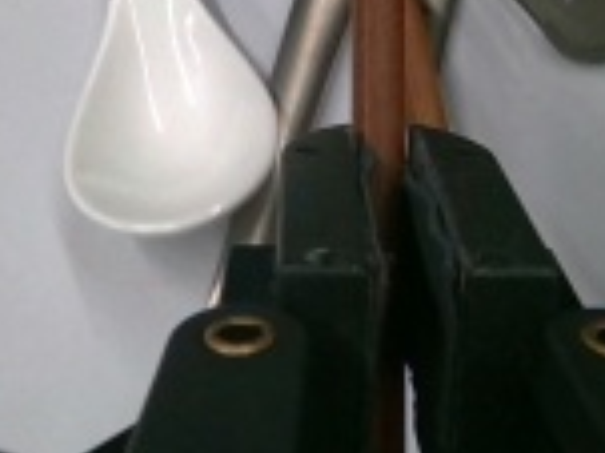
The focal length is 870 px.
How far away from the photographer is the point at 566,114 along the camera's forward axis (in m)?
0.18

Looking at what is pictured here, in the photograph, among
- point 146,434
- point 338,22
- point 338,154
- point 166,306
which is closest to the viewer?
point 146,434

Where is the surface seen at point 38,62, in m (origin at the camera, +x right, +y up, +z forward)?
(-0.061, 0.038, 0.199)

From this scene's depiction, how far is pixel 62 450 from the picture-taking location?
0.16 metres

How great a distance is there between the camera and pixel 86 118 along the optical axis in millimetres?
177

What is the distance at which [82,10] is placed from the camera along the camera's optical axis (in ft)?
0.67

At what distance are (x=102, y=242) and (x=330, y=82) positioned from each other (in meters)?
0.06

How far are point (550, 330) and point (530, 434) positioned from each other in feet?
0.03

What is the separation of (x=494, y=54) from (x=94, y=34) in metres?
0.09

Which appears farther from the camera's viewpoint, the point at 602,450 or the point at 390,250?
the point at 390,250

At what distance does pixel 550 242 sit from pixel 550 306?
10.0 centimetres

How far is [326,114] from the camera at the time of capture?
0.614 ft

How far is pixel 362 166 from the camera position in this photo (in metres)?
0.09

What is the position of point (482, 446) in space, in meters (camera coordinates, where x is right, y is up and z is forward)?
(0.015, -0.019, 0.077)

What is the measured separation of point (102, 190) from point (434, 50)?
78mm

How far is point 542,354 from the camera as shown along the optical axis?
7.1 cm

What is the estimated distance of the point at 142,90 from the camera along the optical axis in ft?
0.59

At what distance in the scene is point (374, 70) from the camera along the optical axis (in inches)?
3.90

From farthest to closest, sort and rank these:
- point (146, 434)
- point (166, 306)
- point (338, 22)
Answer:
1. point (338, 22)
2. point (166, 306)
3. point (146, 434)

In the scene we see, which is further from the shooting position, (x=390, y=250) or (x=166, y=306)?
(x=166, y=306)

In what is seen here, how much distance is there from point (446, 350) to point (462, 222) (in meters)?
0.01

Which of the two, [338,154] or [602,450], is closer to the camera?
[602,450]

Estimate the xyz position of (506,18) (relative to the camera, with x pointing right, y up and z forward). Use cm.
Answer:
(4.6, 4.7, 19.4)
